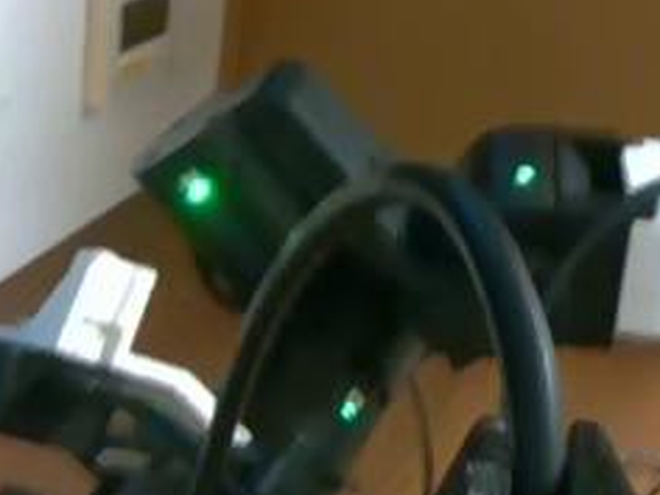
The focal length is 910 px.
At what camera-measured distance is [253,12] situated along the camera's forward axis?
1036mm

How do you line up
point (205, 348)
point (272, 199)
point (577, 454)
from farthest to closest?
point (205, 348) → point (272, 199) → point (577, 454)

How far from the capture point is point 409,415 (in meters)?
0.836

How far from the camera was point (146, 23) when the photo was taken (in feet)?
3.120

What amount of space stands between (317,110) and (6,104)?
1.915ft

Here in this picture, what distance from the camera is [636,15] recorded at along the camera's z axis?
0.821 meters

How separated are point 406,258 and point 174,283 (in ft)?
2.170

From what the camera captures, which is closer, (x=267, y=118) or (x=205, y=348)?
(x=267, y=118)

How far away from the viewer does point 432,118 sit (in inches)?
39.07

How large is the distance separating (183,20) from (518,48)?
1.170ft

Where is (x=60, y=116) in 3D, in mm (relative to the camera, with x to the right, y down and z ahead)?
(-236, -122, 896)

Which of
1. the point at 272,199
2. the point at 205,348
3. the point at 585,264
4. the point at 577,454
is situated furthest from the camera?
the point at 205,348

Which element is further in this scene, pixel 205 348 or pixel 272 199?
pixel 205 348

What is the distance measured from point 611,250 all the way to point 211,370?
0.602 metres

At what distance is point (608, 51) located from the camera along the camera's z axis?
2.799ft

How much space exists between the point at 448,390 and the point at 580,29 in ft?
1.215

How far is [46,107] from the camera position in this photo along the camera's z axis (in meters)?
0.876

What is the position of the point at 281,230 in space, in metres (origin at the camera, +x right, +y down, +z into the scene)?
(-0.015, -0.006, 0.319)

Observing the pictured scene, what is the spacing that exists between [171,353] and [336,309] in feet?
1.854

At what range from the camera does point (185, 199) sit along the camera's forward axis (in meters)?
0.321

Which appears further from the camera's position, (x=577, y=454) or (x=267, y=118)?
(x=267, y=118)

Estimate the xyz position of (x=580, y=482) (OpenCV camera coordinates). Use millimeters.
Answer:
(21, 20, 76)

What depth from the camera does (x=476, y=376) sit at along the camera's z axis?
0.884 m
